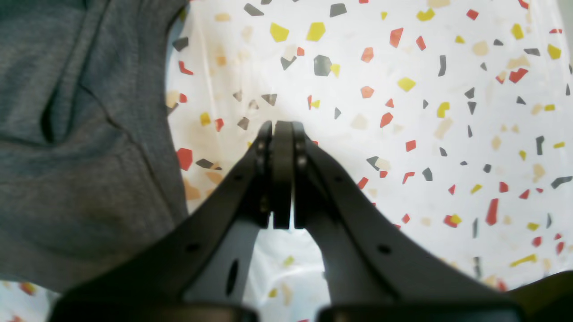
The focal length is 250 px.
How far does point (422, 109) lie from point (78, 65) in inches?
8.68

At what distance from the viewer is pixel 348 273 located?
0.067m

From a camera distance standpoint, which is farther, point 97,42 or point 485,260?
point 485,260

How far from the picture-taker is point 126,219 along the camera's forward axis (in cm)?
15.1

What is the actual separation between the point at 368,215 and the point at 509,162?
0.190 m

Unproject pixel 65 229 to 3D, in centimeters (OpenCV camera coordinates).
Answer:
(-12.8, 3.9, 14.0)

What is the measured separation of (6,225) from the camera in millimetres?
133

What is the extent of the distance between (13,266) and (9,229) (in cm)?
2.2

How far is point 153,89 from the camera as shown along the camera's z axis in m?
0.150

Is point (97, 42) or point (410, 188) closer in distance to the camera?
point (97, 42)

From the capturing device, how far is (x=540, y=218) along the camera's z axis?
0.631 ft

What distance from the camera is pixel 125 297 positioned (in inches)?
1.72

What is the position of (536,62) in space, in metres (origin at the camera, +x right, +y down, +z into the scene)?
(0.191, -0.076, 0.185)

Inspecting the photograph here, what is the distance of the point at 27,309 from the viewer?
0.154m

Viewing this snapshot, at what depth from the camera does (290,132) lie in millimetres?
106

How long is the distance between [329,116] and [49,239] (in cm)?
18.5

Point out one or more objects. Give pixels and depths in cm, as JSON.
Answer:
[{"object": "t-shirt", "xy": [81, 134], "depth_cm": 14.2}]
